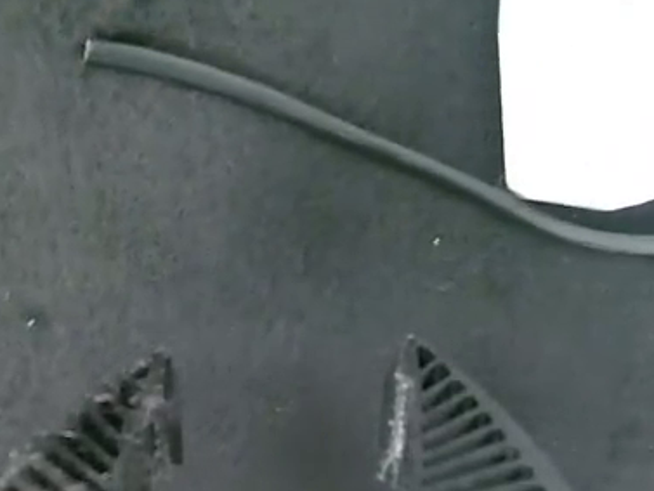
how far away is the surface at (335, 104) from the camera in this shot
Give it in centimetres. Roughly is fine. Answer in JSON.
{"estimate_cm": 16}
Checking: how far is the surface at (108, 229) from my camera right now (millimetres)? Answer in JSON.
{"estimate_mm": 151}
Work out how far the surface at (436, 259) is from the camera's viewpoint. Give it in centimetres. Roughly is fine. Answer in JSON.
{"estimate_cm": 17}
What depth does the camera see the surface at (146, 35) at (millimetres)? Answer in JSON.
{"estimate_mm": 145}
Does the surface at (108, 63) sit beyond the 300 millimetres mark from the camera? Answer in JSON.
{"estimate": false}
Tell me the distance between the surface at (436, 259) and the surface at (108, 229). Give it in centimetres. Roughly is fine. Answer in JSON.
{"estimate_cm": 7}
